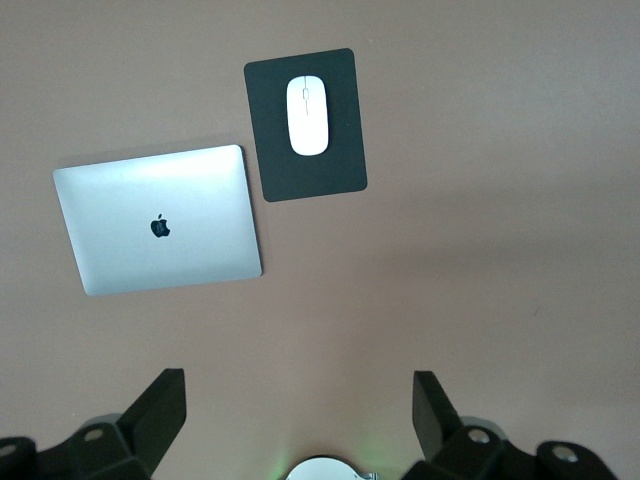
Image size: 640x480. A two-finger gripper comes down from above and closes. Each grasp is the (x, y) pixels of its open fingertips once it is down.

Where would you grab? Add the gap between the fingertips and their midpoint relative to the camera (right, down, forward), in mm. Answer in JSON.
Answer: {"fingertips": [[282, 117], [333, 115]], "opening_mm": 77, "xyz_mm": [-23, -192, 580]}

